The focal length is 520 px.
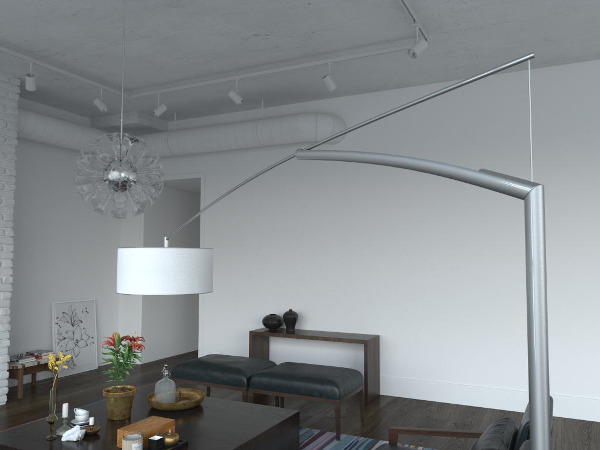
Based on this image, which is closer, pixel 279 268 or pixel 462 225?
pixel 462 225

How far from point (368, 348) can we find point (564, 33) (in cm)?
325

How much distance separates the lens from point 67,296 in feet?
20.9

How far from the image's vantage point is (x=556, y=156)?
4818 millimetres

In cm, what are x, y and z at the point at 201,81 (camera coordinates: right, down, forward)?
(-101, -147, 534)

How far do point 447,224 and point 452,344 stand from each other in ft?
3.93

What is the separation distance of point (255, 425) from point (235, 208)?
3.54m

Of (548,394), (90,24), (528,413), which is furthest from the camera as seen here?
(90,24)

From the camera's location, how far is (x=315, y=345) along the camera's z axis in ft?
19.0

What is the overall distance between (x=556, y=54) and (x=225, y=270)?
4.20 metres

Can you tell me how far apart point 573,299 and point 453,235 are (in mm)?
1199

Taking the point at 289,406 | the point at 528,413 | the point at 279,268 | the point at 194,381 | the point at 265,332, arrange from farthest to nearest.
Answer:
the point at 279,268
the point at 265,332
the point at 289,406
the point at 194,381
the point at 528,413

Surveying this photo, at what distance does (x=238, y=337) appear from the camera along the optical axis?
20.5ft

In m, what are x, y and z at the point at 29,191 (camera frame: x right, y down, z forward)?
(-3.10, -0.38, 5.96)

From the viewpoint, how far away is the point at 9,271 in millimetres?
5087

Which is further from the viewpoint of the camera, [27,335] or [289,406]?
[27,335]

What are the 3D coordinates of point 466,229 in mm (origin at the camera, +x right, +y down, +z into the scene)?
(1644, 43, 5141)

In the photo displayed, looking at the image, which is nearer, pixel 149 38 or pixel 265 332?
pixel 149 38

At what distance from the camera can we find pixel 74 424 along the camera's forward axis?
3096 mm

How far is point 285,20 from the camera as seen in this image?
12.9 feet

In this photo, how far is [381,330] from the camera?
5463 mm

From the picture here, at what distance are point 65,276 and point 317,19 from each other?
175 inches

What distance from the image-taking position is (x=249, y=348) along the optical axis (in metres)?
5.68
